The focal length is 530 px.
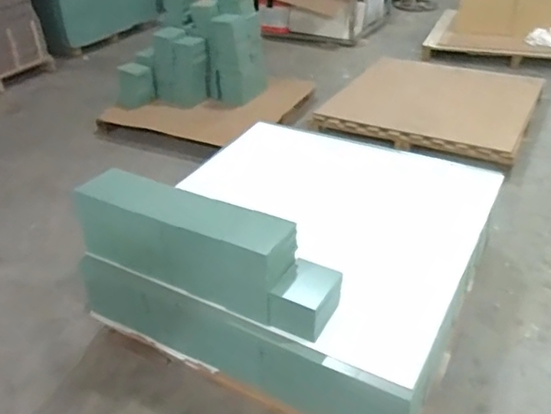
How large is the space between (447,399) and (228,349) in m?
0.738

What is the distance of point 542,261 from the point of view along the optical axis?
6.796 ft

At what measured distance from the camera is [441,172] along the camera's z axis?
201.8cm

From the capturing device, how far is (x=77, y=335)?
6.167 ft

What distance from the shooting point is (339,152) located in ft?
7.291

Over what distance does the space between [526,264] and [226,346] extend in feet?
4.024

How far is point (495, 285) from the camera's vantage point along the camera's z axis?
2029mm

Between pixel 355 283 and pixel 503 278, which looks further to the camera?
pixel 503 278

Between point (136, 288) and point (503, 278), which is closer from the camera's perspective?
point (136, 288)

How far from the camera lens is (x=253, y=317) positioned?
1457 millimetres

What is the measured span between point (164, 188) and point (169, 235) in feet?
0.470

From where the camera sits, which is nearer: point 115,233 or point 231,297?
point 231,297

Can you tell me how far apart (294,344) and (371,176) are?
0.939 metres

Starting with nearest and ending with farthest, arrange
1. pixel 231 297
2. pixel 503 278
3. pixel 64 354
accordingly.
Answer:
1. pixel 231 297
2. pixel 64 354
3. pixel 503 278

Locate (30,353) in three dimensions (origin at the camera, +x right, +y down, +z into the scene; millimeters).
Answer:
(-836, 498, 1790)

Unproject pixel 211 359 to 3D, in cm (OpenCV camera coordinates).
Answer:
(-20.2, 48.4, 166.8)

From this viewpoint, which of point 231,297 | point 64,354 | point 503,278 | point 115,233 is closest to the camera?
point 231,297

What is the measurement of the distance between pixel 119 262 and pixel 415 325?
0.945 metres

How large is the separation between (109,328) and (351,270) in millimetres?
863

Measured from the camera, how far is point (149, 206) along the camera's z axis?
5.187 ft

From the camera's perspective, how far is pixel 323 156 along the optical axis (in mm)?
2230

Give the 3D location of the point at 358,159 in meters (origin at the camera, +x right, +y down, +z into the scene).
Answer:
(0.342, -0.198, 2.184)

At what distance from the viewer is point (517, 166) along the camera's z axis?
2.709 meters
